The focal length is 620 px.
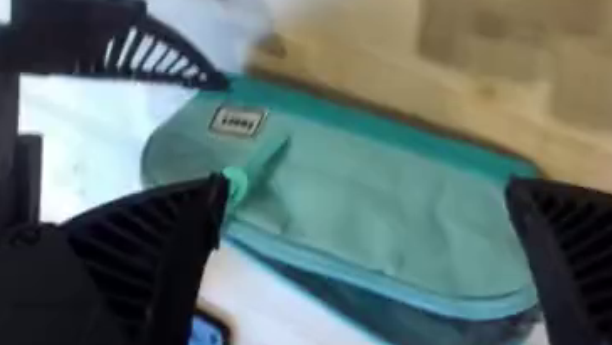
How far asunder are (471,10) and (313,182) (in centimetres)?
11.6

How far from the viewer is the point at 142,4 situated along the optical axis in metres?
0.30

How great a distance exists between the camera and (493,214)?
0.28m

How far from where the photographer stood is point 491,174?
298mm

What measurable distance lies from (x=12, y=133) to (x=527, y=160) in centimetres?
25.7

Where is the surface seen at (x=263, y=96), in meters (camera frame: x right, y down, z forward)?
(-0.024, -0.044, 0.359)

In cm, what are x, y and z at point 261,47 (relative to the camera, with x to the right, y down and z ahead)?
(-2.7, -7.6, 37.6)

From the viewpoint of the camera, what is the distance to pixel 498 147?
12.67 inches

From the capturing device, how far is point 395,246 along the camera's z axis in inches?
11.06

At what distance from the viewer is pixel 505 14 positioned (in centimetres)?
28.6

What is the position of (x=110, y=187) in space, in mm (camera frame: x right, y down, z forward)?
(-163, 12, 534)

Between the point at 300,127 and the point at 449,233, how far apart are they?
10.3cm

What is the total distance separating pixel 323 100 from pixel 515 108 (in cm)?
11.5

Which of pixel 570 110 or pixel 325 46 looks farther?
pixel 325 46

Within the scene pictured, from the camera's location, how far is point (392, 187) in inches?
11.76

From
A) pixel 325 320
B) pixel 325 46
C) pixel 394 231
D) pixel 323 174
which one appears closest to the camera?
pixel 394 231

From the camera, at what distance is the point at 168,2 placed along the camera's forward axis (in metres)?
0.40

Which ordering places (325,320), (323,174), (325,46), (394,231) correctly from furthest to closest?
1. (325,320)
2. (325,46)
3. (323,174)
4. (394,231)

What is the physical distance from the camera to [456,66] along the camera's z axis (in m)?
0.31

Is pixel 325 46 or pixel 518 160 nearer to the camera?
pixel 518 160

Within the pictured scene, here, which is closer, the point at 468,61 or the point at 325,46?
the point at 468,61

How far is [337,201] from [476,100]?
91 mm

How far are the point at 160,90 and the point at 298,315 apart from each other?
7.82 inches
